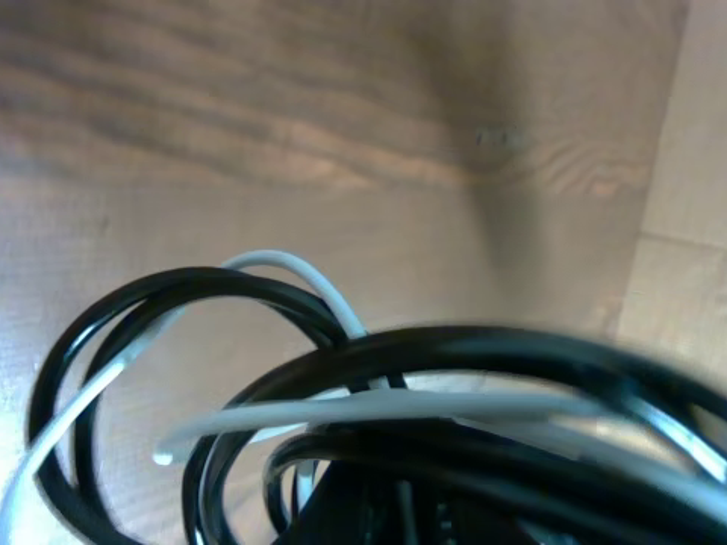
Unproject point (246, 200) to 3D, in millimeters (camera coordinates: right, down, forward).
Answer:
(-57, -35, 247)

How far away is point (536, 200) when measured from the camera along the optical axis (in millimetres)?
477

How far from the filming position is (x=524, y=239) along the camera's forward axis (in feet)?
1.569

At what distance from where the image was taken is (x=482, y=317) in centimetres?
45.1

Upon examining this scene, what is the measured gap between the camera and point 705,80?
0.696 meters

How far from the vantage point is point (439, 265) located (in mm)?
380

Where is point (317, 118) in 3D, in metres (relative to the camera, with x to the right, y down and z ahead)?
(-0.024, -0.082, 0.264)

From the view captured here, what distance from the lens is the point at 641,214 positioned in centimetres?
77.0

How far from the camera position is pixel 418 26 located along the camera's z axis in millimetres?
301

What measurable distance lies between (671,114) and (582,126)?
34.3 centimetres

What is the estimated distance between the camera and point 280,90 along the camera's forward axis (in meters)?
0.246

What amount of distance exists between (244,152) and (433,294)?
0.197 metres

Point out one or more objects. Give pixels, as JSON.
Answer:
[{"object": "white cord", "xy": [371, 401]}]

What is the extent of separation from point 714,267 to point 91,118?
0.827m

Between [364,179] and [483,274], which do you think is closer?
[364,179]

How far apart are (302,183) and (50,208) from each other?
116 mm

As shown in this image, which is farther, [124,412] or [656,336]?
[656,336]

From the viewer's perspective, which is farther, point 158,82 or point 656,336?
point 656,336
